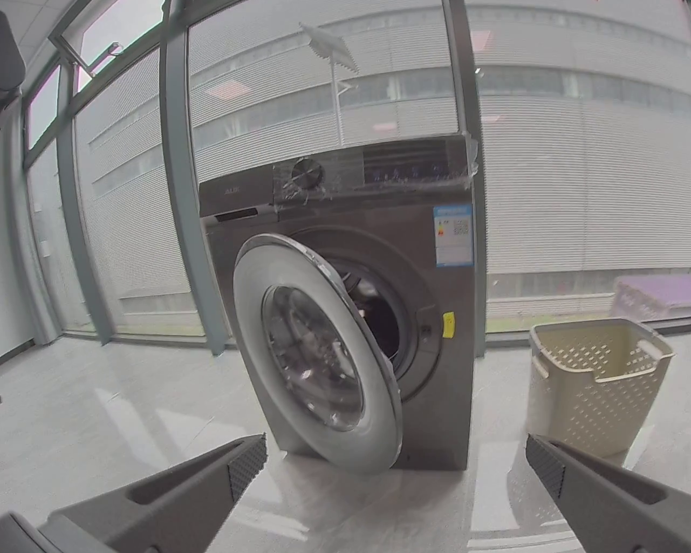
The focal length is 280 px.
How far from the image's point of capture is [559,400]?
0.50 m

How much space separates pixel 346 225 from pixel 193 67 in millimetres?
1655

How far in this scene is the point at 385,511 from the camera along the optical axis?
56.3 cm

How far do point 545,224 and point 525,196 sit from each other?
0.16 meters

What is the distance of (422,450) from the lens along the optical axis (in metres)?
0.63

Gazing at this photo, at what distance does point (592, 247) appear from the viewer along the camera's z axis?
0.99 meters

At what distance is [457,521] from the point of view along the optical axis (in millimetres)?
485

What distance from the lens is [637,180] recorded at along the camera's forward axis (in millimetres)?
828

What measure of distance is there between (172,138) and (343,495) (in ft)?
5.76

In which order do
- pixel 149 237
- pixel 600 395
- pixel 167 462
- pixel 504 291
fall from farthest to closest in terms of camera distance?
pixel 149 237 > pixel 504 291 > pixel 167 462 > pixel 600 395

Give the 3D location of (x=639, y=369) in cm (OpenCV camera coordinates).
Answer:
(85.2, 26.5, 51.5)

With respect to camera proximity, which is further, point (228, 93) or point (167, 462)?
point (228, 93)

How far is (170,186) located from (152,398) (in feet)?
3.58

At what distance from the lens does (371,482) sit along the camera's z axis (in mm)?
661

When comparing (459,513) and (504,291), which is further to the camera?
(504,291)

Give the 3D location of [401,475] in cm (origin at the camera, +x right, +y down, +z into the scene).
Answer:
(14.2, 56.0, 66.6)

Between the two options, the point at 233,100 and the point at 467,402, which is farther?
the point at 233,100

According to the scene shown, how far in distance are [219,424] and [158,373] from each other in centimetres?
78.3

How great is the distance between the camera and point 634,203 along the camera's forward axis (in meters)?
0.86

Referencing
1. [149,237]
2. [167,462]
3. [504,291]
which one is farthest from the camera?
[149,237]

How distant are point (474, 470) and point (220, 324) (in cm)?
153.9

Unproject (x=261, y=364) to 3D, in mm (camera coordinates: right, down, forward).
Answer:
(-203, 207, 645)

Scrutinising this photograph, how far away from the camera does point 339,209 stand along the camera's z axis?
0.52 meters
